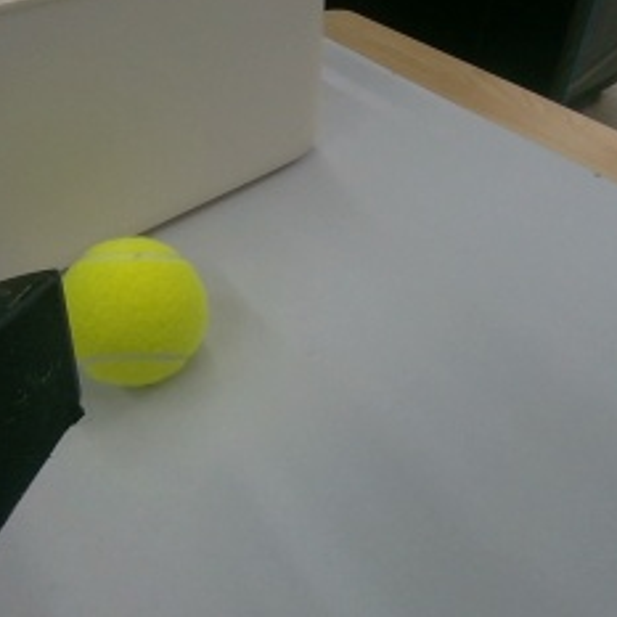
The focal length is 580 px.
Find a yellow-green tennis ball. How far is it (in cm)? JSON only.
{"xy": [136, 300], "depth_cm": 23.6}
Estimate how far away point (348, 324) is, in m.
0.302
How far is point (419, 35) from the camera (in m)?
1.519
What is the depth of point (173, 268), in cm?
25.0
